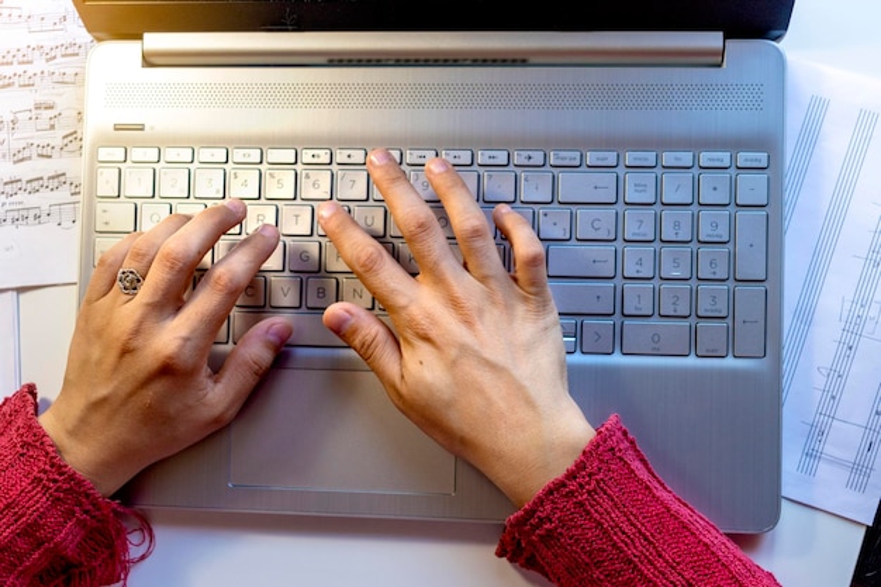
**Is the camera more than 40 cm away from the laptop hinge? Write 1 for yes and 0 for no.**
1

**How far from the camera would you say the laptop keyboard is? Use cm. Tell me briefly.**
Somewhere near 56.7 cm.

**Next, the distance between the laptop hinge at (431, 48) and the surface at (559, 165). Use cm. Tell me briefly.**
Roughly 8.9 cm.

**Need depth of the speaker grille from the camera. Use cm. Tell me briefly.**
I'd say 57.5 cm.

